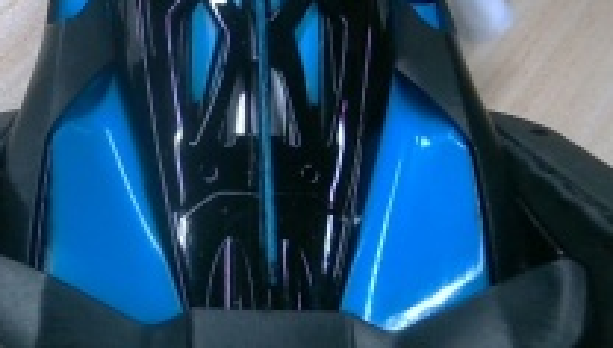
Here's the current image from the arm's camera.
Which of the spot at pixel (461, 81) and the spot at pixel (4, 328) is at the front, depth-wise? The spot at pixel (4, 328) is closer.
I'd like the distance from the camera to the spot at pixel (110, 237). It's 6.8 cm away.
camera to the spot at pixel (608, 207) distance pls 7.3 cm.
